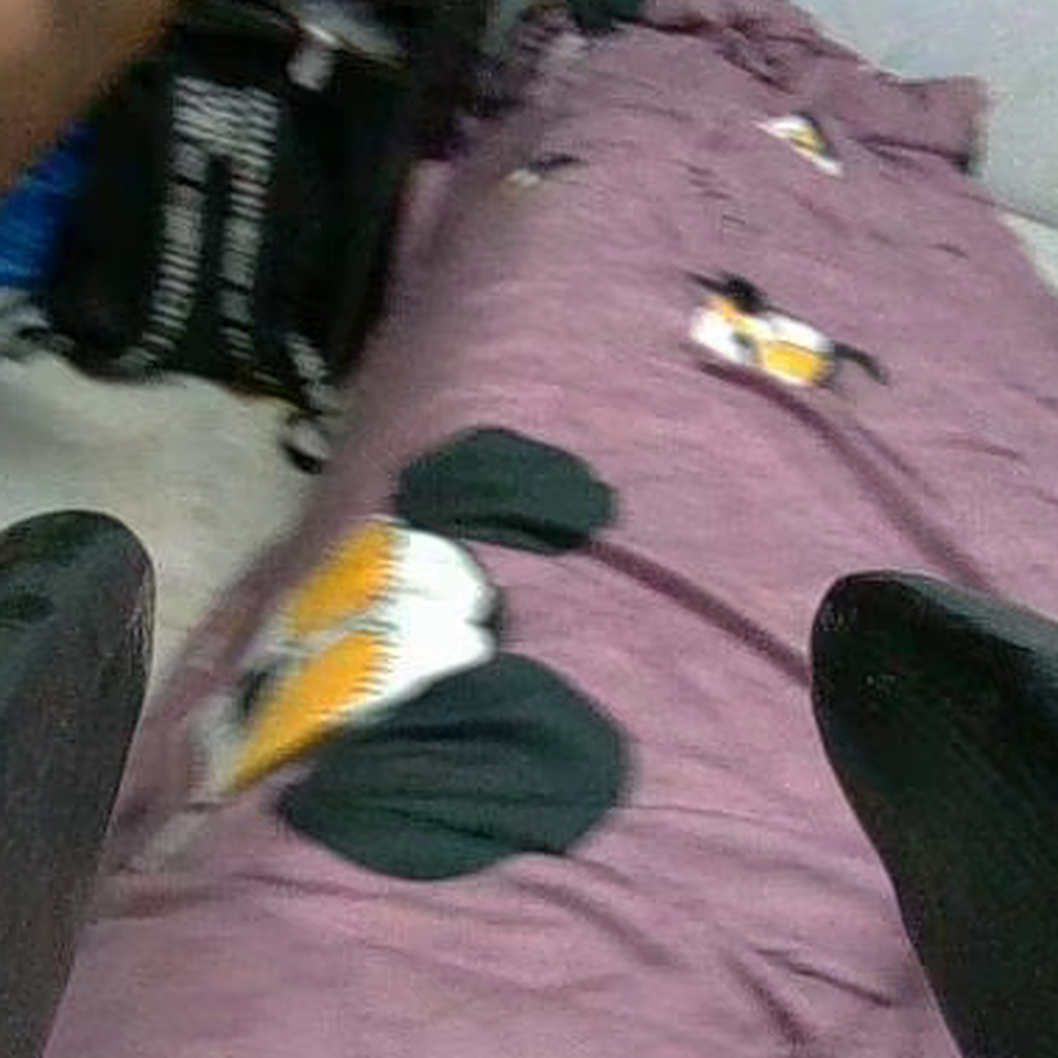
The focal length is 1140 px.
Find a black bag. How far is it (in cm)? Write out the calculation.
Pixel: (207, 252)
Edges: (183, 371), (284, 13)
Apparent size = sqrt((284 - 183)^2 + (371 - 13)^2) = 372 px
Actual size: about 36.1 cm
Distance from the camera = focal length * actual size / apparent size = 1140 * 36.1 / 372 = 110.6 cm
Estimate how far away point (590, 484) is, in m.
0.464
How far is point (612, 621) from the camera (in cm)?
38.7
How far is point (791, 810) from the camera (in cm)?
33.5
